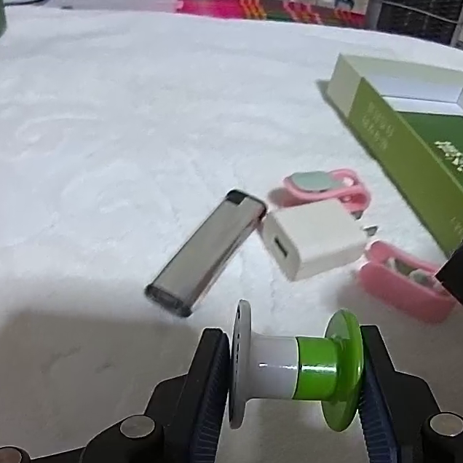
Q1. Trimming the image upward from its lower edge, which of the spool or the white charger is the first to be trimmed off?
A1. the spool

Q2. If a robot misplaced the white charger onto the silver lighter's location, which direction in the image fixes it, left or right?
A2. right

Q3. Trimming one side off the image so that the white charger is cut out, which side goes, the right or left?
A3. right

